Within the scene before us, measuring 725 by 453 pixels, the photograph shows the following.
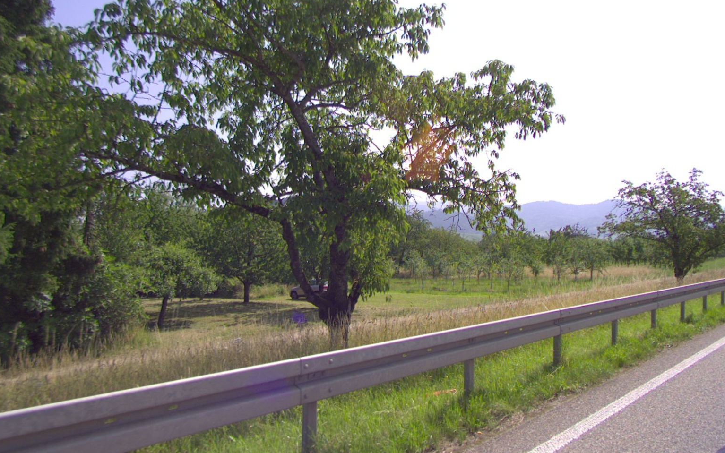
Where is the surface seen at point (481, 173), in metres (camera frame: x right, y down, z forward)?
(2.63, -1.14, 10.68)

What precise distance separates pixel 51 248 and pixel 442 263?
49922mm

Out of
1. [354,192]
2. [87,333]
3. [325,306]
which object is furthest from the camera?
[87,333]

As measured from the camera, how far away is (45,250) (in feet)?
41.9

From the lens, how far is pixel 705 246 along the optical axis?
89.4ft

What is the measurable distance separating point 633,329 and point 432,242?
6751 centimetres

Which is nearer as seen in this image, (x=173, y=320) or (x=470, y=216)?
(x=470, y=216)

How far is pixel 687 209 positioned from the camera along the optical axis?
2807cm

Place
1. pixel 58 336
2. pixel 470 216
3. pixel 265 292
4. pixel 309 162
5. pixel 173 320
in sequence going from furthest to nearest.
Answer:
pixel 265 292
pixel 173 320
pixel 58 336
pixel 470 216
pixel 309 162

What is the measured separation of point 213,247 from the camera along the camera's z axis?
26.7 m

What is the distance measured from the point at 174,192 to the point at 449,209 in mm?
6175

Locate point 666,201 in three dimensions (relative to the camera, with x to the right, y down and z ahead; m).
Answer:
(17.76, -1.37, 28.96)

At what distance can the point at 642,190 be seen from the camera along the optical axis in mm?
27300

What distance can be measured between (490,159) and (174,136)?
23.5ft

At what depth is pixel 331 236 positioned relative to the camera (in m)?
8.57

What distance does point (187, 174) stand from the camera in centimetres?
688

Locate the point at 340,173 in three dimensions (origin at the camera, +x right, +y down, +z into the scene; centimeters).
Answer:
(-35, -82, 754)

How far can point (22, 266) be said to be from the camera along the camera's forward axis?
13.1 meters

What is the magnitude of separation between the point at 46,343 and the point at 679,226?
30032mm

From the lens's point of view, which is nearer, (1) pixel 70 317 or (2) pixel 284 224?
(2) pixel 284 224

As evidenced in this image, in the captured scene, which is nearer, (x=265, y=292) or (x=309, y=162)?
(x=309, y=162)

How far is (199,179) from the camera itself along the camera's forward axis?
7.10 m

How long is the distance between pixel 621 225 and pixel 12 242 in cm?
2983
